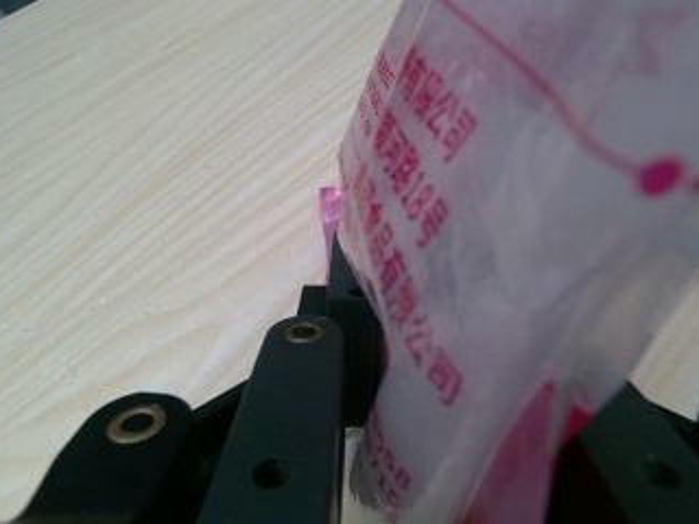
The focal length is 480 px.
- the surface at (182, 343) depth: 17.2cm
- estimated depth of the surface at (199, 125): 24.4cm
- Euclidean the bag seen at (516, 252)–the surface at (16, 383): 19.2cm
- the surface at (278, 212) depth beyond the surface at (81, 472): 14.4cm
